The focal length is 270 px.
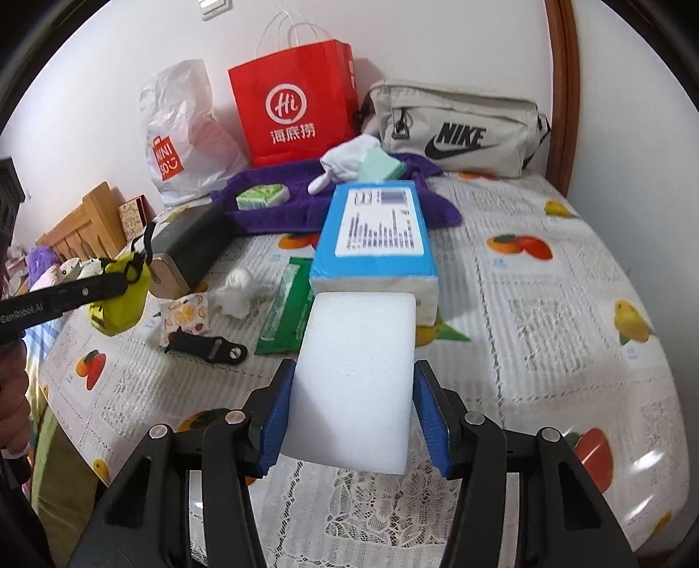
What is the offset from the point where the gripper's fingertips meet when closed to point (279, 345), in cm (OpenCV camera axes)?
(-6.1, 0.2, 7.8)

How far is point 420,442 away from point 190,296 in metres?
0.269

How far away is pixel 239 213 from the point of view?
32.2 cm

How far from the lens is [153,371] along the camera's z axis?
20.1cm

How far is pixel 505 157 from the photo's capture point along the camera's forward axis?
39.7 centimetres

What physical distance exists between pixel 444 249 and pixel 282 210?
0.198m

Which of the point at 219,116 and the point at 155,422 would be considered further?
the point at 219,116

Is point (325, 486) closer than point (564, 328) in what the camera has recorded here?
Yes

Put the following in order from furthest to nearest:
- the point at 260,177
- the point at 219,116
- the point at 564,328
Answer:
1. the point at 219,116
2. the point at 260,177
3. the point at 564,328

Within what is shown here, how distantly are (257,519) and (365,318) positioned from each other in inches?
5.58

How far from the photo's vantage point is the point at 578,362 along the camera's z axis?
0.518 ft

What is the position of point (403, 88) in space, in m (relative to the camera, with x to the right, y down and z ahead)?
(0.088, -0.376, 0.373)

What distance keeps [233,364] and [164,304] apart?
6.20 inches

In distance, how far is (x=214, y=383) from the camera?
190 mm

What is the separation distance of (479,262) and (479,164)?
284mm

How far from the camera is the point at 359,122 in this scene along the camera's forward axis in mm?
477

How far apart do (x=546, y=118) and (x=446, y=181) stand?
0.380 m

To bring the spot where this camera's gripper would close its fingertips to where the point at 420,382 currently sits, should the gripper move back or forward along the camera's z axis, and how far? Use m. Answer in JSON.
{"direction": "back", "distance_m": 0.031}

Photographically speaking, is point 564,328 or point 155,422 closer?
point 155,422

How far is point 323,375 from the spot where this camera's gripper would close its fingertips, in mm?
29

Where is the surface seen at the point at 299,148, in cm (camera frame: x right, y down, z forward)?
(-11.1, -29.8, 47.2)

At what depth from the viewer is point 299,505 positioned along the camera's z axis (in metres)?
0.122

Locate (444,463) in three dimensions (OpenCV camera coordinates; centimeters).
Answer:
(2.6, 4.7, 6.3)

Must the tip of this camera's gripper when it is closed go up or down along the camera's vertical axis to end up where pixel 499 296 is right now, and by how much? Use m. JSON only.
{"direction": "up", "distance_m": 0.037}

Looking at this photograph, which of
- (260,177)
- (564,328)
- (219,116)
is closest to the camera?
(564,328)

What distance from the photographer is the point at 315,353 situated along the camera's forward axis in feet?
0.369

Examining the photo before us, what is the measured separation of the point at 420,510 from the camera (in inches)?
4.47
